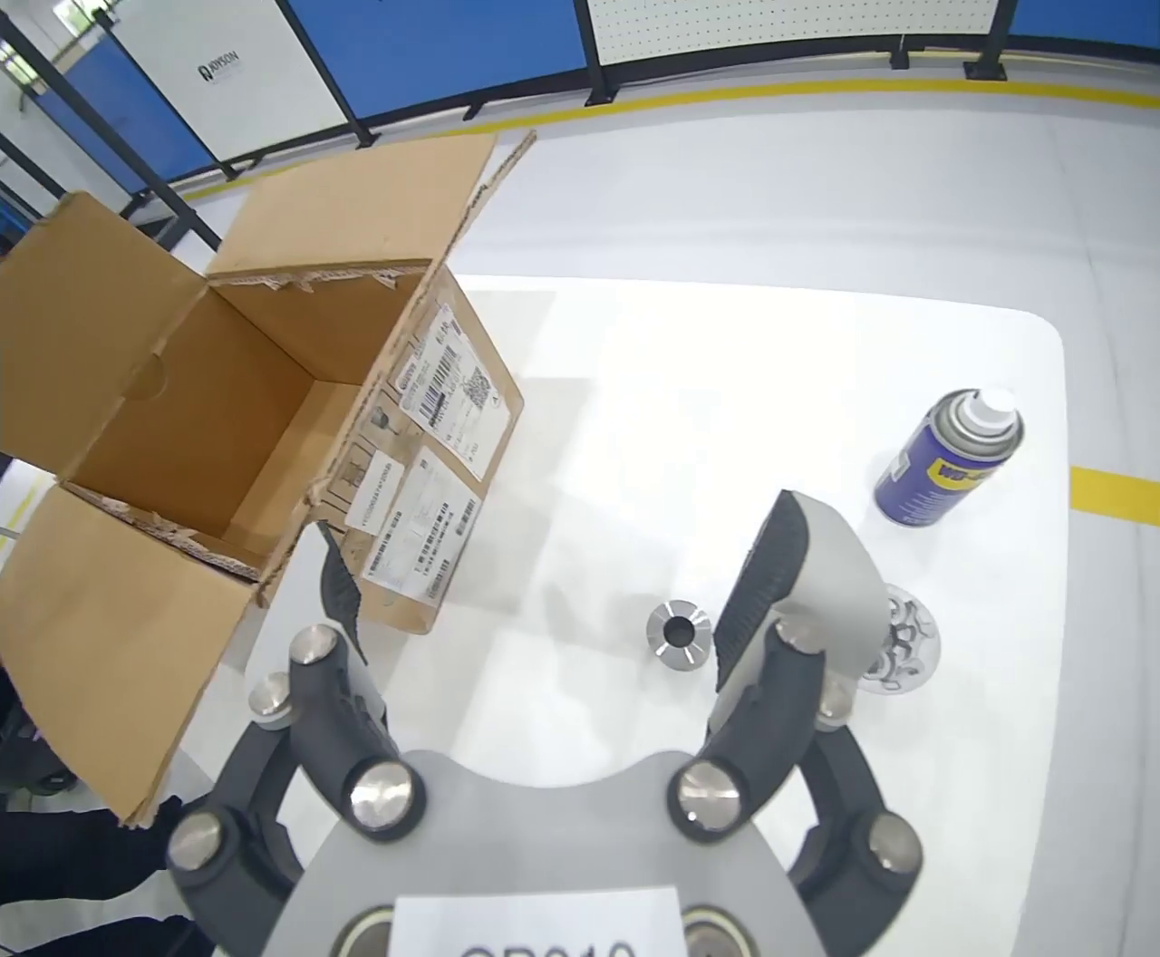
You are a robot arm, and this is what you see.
In this image, the depth of the small slotted metal sleeve is roughly twenty-eight centimetres.
The breadth of the blue spray can is about five centimetres.
